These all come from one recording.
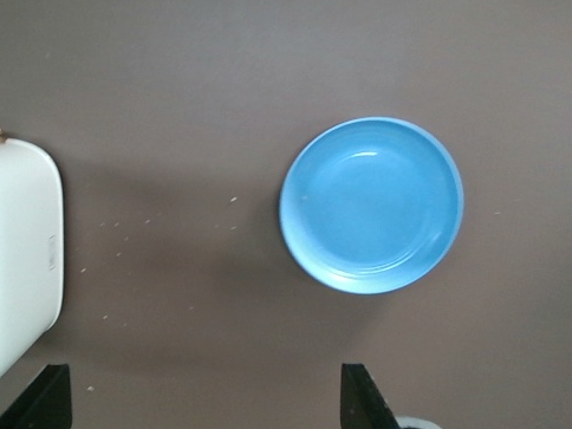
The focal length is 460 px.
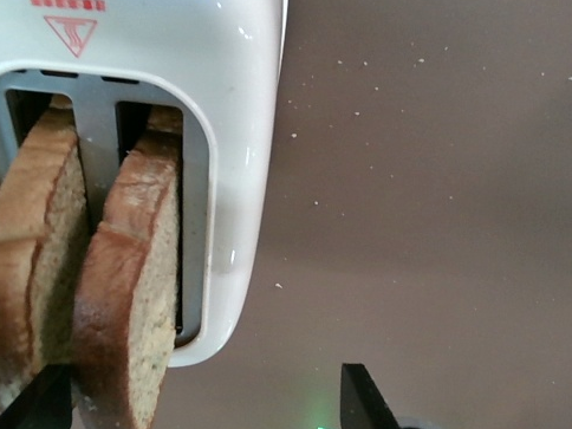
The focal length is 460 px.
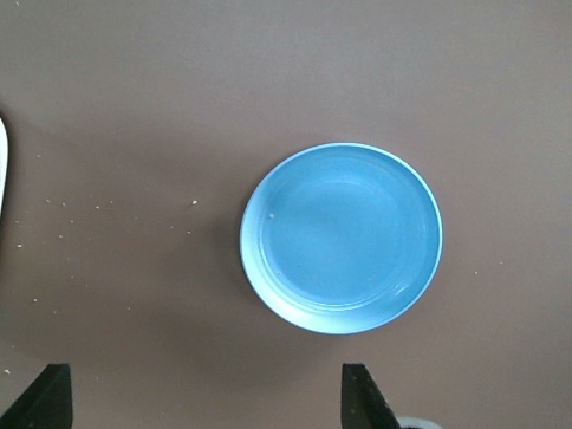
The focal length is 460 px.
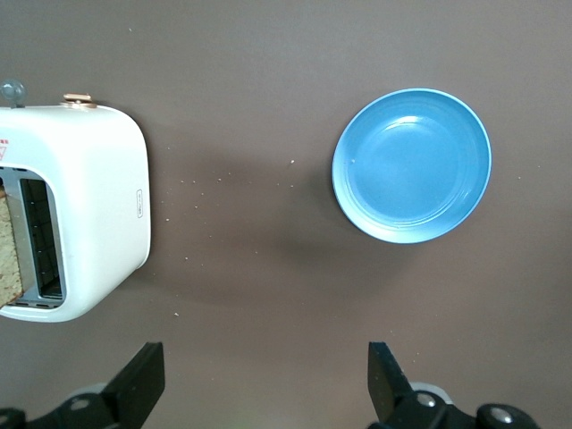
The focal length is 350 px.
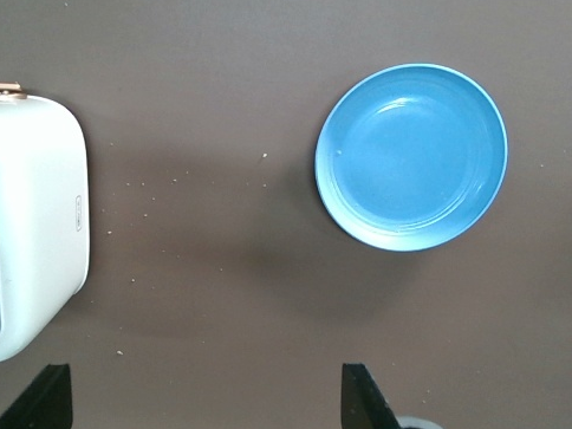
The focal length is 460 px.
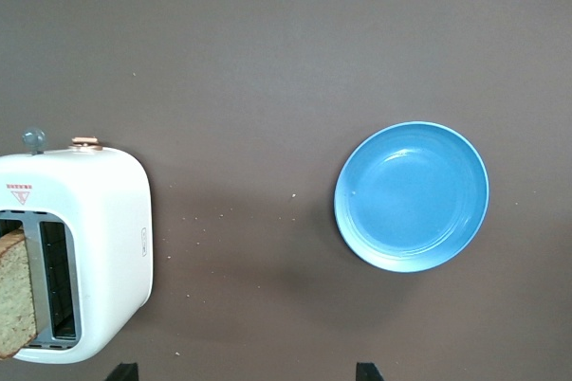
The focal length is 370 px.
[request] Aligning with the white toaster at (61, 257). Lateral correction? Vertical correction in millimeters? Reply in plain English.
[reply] Depth aside, aligning with the white toaster at (61, 257) needs a move of 211 millimetres to the left and 16 millimetres up.
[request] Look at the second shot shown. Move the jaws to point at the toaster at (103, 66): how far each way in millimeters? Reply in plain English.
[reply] Centering the claw on the toaster at (103, 66) means moving it 35 millimetres to the left and 107 millimetres up.
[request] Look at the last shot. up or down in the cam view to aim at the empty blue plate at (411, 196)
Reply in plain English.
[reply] Going by the hand-eye camera, the hand must shift toward the empty blue plate at (411, 196) up.
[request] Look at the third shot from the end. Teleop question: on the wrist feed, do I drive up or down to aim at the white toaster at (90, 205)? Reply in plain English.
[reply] To be aimed dead at the white toaster at (90, 205), I should move in my camera view up.
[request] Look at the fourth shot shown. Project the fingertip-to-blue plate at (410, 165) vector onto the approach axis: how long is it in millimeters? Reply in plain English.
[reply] Counting only the direction the gripper points, the blue plate at (410, 165) is ahead of the jaw tips by 301 millimetres.
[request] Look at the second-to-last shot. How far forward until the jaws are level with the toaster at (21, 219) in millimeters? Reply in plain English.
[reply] Along the gripper's pointing direction, the toaster at (21, 219) lies ahead of the fingertips by 205 millimetres.
